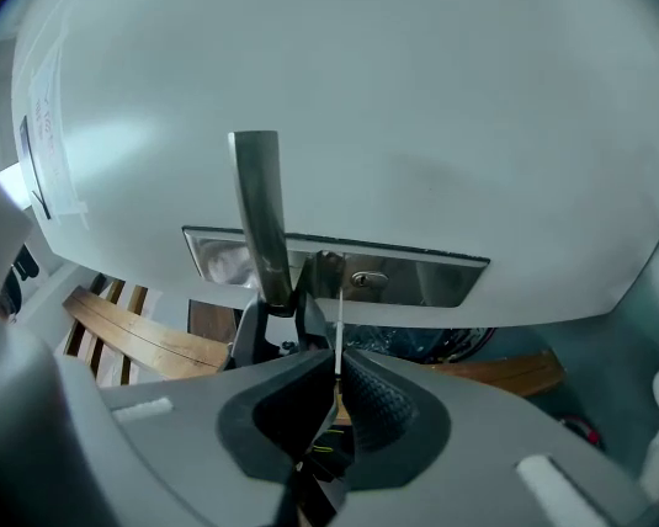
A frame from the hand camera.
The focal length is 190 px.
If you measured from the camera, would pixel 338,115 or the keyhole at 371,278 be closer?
pixel 338,115

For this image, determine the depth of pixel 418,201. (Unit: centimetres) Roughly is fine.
about 13 cm

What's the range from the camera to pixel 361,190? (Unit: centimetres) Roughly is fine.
about 13 cm

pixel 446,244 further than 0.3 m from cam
nope

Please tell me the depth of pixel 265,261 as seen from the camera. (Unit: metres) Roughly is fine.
about 0.10 m

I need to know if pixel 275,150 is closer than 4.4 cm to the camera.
nope

